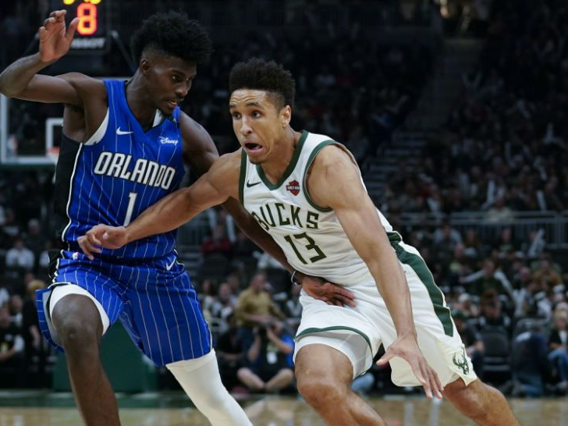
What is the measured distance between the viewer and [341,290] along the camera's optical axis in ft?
18.0

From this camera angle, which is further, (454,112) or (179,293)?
(454,112)

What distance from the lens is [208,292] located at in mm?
14512

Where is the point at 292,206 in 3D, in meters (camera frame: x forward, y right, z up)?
(5.25, 0.04, 0.03)

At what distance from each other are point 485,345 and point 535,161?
7369mm

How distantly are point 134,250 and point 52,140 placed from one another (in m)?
6.52

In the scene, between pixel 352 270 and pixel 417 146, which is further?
pixel 417 146

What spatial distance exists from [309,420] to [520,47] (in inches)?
614

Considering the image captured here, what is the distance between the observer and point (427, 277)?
563 centimetres

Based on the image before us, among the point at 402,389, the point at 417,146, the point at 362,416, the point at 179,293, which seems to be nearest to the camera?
the point at 362,416

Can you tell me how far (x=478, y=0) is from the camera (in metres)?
26.2

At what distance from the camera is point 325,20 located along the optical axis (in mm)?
25264

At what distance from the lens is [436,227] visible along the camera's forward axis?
17296mm

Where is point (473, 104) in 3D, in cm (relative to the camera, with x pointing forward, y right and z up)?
(2255, 376, 216)

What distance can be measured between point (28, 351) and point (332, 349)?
9.18 metres

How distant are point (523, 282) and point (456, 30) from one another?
40.9 ft

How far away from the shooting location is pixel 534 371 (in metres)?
12.8

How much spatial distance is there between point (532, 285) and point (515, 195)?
3582 mm

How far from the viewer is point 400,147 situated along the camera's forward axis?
22484 mm

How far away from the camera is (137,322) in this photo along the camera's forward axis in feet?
18.8

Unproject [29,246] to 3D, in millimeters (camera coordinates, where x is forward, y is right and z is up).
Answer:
(17083, -3874, -504)

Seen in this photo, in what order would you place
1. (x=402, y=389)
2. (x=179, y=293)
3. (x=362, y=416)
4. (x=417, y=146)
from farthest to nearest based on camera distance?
1. (x=417, y=146)
2. (x=402, y=389)
3. (x=179, y=293)
4. (x=362, y=416)
